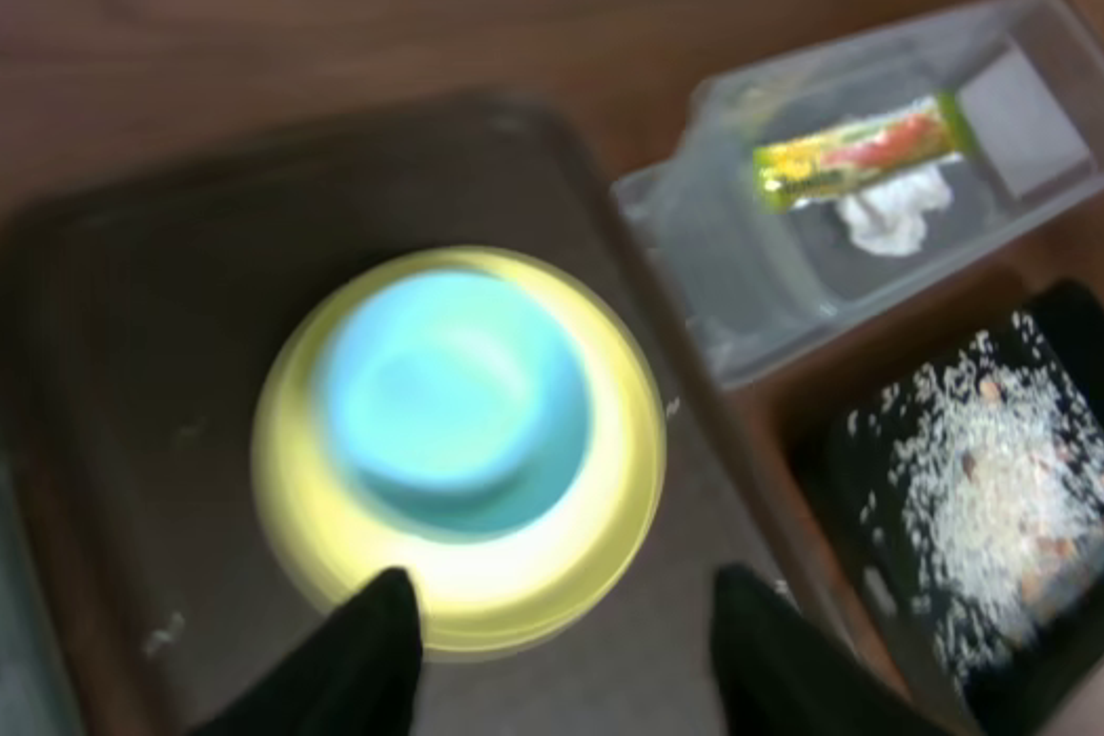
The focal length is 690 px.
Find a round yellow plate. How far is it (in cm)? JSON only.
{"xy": [505, 587], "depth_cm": 31.7}
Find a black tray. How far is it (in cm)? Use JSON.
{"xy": [1010, 694], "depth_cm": 37.7}
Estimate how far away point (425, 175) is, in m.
0.372
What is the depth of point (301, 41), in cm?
37.8
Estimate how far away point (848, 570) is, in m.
0.374
